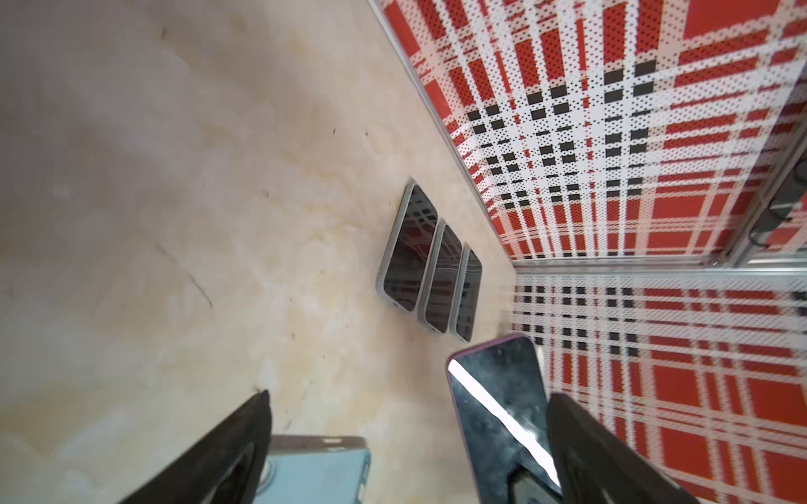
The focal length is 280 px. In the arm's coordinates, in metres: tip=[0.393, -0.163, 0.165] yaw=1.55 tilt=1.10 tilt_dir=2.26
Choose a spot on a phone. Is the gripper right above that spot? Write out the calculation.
Phone: pixel (404, 261)
Spot straight below the gripper: (202, 360)
Offset right in the picture ~ 0.200 m
Offset up in the picture ~ 0.076 m
Picture right, in the arm's axes = (cos(yaw), sin(yaw)) = (cos(1.55), sin(1.55)) = (0.021, 1.000)
Picture up, in the arm's axes = (-sin(yaw), cos(yaw)) = (-1.000, 0.021)
Move = offset right * picture right + offset up * picture up = 0.200 * (0.021, 1.000) + 0.076 * (-1.000, 0.021) = (-0.072, 0.202) m
Target = tip + move = (0.393, -0.163) + (-0.072, 0.202) = (0.321, 0.039) m
Length of the move = sqrt((-0.072)**2 + 0.202**2) = 0.214 m
Lined up (within 0.02 m)? 0.214 >= 0.02, so no
